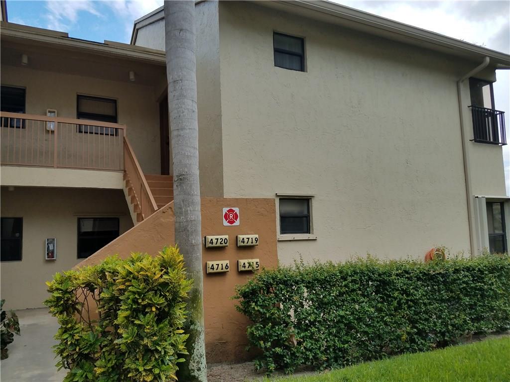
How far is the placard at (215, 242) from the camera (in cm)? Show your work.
Endpoints: (204, 242), (228, 241)
Actual size ~ 30.3 cm
Apparent size = sqrt((228 - 204)**2 + (242 - 241)**2) = 24 px
Focal length ~ 380 px
Depth = focal length * actual size / apparent size = 380 * 30.3 / 24 = 479.8 cm
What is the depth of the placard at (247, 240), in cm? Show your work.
Endpoints: (236, 240), (258, 240)
Actual size ~ 28.7 cm
Apparent size = 258 - 236 = 22 px
Depth = focal length * actual size / apparent size = 380 * 28.7 / 22 = 495.7 cm
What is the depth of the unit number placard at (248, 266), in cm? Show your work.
Endpoints: (237, 265), (259, 264)
Actual size ~ 28.8 cm
Apparent size = sqrt((259 - 237)**2 + (265 - 264)**2) = 22 px
Depth = focal length * actual size / apparent size = 380 * 28.8 / 22 = 497.5 cm
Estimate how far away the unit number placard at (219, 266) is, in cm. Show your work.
Endpoints: (205, 267), (229, 266)
Actual size ~ 29.1 cm
Apparent size = sqrt((229 - 205)**2 + (267 - 266)**2) = 24 px
Depth = focal length * actual size / apparent size = 380 * 29.1 / 24 = 460.8 cm
